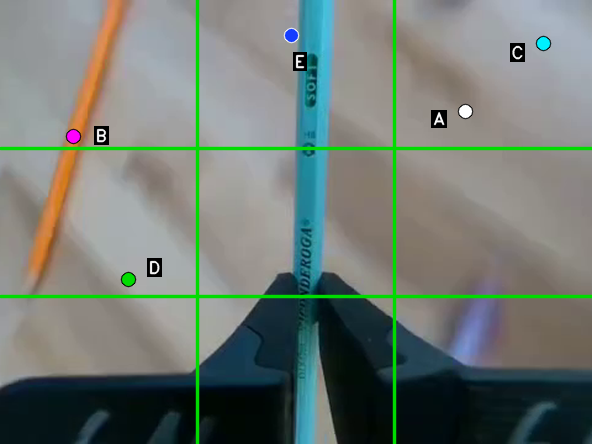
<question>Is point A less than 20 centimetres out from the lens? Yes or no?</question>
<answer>Yes.</answer>
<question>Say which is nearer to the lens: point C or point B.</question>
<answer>Point C.</answer>
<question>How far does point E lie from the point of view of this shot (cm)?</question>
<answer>~18.7 centimetres.</answer>
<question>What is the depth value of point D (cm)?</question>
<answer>~18.5 centimetres.</answer>
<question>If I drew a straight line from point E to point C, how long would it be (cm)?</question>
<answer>~10.6 centimetres.</answer>
